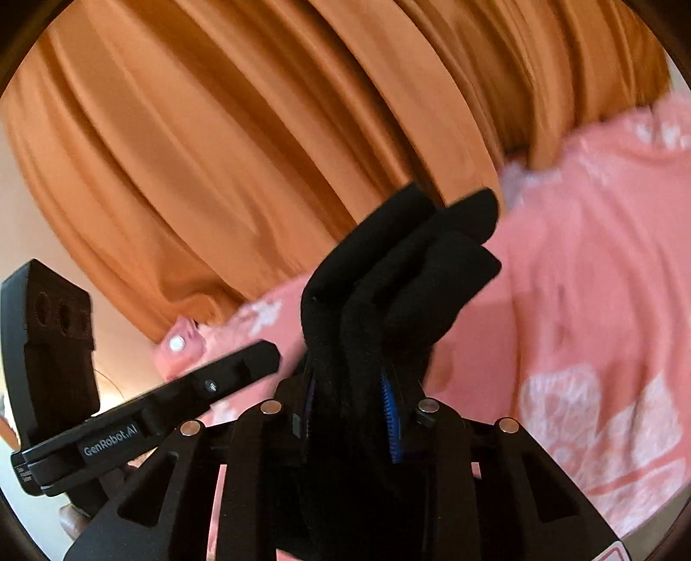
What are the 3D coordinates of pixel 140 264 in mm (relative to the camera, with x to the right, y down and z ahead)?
(-558, -67, 552)

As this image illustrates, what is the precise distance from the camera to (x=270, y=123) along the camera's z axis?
0.413m

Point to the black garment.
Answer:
(389, 281)

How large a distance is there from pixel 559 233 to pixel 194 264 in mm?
802

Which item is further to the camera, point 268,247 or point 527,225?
point 268,247

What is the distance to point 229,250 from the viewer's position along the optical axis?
57.7 centimetres

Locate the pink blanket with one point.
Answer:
(604, 302)

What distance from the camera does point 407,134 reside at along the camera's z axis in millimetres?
397

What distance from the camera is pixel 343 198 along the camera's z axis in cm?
49.7

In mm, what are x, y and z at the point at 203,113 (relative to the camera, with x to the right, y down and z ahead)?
(-259, -317, 345)

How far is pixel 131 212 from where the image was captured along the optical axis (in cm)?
44.4

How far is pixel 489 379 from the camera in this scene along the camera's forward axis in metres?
0.256

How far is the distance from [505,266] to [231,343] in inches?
26.01

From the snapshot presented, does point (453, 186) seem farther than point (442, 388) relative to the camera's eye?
Yes

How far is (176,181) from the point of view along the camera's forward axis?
42.8 centimetres

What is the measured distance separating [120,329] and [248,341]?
526mm

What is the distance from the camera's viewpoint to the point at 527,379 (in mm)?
224

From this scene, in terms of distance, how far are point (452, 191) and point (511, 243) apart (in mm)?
151

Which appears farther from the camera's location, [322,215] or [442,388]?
[322,215]
